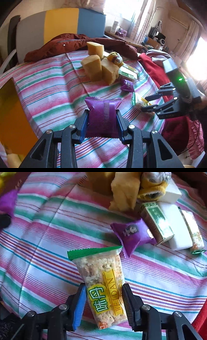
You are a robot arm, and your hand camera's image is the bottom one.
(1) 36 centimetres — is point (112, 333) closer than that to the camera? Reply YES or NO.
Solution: YES
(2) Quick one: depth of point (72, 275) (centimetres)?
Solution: 19.8
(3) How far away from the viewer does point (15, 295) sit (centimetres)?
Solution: 18.0
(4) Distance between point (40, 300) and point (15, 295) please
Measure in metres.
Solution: 0.076
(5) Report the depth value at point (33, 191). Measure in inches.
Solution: 10.1
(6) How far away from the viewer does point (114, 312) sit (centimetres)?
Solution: 11.9
